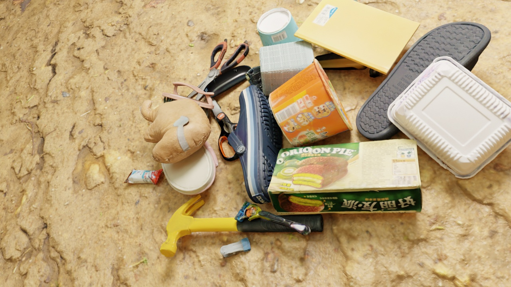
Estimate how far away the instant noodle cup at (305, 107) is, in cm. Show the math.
Opposite edges: (314, 58), (349, 129)
Actual size parallel to the image plane ≈ 15.2 cm
Size in pixels = √((349 - 314)² + (129 - 58)²) = 79 px
Focal length ≈ 370 px
Depth = focal length · actual size / size in pixels = 370 · 15.2 / 79 = 71.2 cm
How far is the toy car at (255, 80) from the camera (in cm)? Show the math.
Opposite edges: (259, 66), (262, 91)
Actual size parallel to the image plane ≈ 6.0 cm
Size in pixels = √((262 - 259)² + (91 - 66)²) = 25 px
Depth = focal length · actual size / size in pixels = 370 · 6.0 / 25 = 88.8 cm
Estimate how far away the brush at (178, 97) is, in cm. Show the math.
Opposite edges: (162, 93), (214, 108)
Actual size parallel to the image plane ≈ 12.9 cm
Size in pixels = √((214 - 162)² + (108 - 93)²) = 54 px
Depth = focal length · actual size / size in pixels = 370 · 12.9 / 54 = 88.4 cm
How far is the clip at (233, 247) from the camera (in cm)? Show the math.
Opposite edges: (220, 253), (250, 243)
Actual size parallel to the image plane ≈ 5.7 cm
Size in pixels = √((250 - 220)² + (253 - 243)²) = 32 px
Depth = focal length · actual size / size in pixels = 370 · 5.7 / 32 = 65.9 cm
